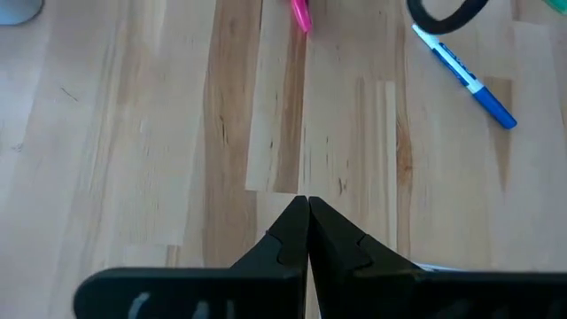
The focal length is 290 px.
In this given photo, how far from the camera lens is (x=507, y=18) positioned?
0.303 metres

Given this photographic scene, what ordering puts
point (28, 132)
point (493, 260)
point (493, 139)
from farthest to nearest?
1. point (493, 139)
2. point (493, 260)
3. point (28, 132)

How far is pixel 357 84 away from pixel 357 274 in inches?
9.32

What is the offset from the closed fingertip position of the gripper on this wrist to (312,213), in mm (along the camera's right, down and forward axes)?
(-2, -3, -20)

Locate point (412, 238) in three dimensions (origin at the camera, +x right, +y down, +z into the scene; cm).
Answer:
(10.9, 6.5, 24.5)

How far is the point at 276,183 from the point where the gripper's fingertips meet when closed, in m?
0.133

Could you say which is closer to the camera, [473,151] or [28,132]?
[28,132]

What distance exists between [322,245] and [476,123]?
26.7 cm

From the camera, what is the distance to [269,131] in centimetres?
24.9

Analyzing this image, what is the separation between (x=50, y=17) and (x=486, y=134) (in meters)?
0.411

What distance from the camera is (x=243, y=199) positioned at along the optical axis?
0.236 m

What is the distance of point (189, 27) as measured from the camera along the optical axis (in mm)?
260

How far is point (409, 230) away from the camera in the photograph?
0.807 ft

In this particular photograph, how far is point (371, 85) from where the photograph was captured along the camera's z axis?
0.883 feet

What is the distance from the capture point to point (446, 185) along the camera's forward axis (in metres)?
0.258

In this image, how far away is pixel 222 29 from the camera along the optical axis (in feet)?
0.864

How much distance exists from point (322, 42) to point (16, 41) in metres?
0.264

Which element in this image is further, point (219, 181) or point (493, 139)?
point (493, 139)

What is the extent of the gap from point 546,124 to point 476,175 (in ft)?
0.324

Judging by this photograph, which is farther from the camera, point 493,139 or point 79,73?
point 493,139

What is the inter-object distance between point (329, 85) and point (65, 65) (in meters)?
0.229

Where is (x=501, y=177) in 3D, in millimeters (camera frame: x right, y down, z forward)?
(202, 14, 266)

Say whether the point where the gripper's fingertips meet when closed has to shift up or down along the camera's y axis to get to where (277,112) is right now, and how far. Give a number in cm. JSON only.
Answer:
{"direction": "up", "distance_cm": 6.3}

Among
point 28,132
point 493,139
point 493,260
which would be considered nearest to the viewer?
point 28,132

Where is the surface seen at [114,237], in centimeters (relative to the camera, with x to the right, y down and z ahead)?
(-13.2, 5.7, 21.9)

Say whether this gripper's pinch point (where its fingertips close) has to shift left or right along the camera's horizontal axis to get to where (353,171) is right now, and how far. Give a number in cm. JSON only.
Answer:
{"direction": "right", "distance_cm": 4.9}

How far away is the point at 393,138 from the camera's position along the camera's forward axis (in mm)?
261
